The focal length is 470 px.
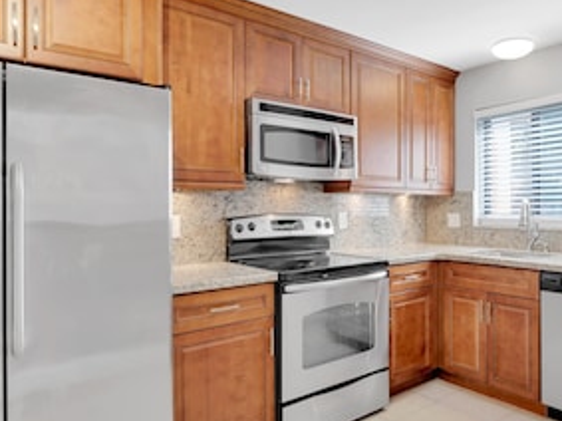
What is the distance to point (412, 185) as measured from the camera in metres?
3.48

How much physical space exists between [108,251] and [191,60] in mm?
1220

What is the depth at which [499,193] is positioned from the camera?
348 centimetres

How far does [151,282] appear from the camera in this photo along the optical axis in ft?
6.25

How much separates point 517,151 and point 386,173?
1.06 meters

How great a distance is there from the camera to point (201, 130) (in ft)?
8.66

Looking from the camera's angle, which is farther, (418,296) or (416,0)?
(418,296)

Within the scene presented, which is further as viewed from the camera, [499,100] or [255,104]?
[499,100]

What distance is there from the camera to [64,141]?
5.78ft

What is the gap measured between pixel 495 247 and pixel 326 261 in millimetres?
1536

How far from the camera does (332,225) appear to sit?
3364 millimetres

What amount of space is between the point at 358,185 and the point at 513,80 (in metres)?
1.47

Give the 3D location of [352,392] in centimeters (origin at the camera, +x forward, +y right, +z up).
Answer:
(263, 43, -104)

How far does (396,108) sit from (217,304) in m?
2.01

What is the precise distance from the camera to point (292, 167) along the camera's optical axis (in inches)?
112

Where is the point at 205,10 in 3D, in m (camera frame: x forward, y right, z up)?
(2.64, -0.36, 1.06)

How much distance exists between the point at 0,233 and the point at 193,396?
3.50 ft

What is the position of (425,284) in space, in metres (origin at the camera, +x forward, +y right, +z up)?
(3.07, 1.01, -0.51)

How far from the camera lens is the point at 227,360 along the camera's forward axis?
91.1 inches

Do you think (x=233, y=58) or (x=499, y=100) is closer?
(x=233, y=58)

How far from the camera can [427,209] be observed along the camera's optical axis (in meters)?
3.99
